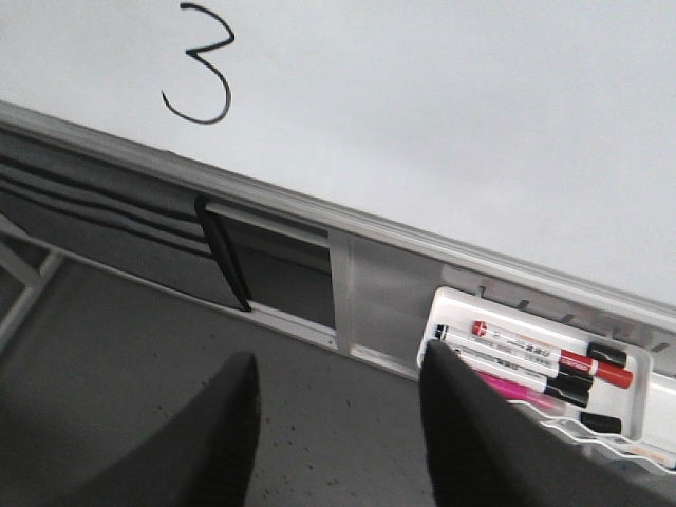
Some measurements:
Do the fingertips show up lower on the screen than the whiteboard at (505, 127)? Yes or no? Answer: Yes.
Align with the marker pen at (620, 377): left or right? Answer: Right, no doubt.
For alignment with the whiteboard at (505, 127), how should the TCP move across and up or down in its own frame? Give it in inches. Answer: Aligning the claw with the whiteboard at (505, 127) in the gripper frame takes 4.1 in to the right and 1.0 in up.
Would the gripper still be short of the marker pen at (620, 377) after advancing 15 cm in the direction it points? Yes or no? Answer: Yes
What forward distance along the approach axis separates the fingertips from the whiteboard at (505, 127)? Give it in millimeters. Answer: 224 mm from the fingertips.
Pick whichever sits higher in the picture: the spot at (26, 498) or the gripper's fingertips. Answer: In the picture, the gripper's fingertips appear higher than the spot at (26, 498).
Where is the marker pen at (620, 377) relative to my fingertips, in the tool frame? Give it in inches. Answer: The gripper should go 9.9 in to the right, 8.1 in down and 11.5 in forward.
